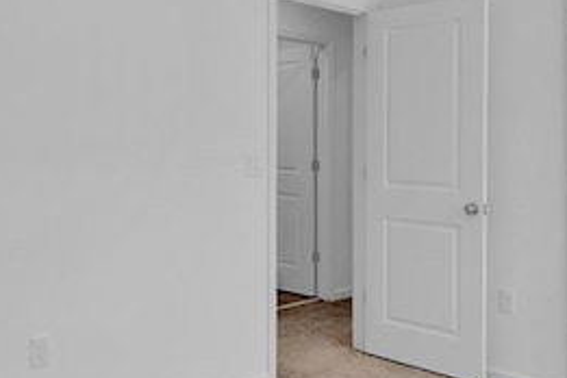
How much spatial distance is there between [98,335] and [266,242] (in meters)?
1.03

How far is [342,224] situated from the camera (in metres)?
5.77

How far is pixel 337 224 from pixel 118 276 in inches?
116

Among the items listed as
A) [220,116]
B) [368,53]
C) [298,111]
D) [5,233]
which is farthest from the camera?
[298,111]

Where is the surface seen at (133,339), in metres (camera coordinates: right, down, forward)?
(-0.65, 0.65, 3.13)

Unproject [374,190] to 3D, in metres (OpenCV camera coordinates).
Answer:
(0.54, 0.00, 4.21)

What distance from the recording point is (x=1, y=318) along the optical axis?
269 cm

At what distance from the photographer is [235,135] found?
11.5ft

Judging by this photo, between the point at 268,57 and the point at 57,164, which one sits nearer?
the point at 57,164

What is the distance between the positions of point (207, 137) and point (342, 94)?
2.49 metres

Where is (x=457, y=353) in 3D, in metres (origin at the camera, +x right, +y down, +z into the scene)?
(0.94, 0.87, 3.86)

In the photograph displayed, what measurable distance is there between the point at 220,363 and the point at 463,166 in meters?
1.63

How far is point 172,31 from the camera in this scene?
125 inches

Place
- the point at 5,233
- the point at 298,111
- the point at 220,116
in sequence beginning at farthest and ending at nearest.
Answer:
the point at 298,111 → the point at 220,116 → the point at 5,233

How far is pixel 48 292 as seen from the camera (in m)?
2.83

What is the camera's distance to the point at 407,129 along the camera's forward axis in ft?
13.2

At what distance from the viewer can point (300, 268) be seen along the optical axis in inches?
236

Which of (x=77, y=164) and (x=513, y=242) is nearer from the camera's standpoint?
(x=77, y=164)

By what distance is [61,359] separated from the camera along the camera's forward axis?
114 inches

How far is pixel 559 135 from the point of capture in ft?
11.5

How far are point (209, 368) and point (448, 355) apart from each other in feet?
4.36

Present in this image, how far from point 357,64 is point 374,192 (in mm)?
802

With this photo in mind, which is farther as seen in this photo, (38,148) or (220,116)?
(220,116)
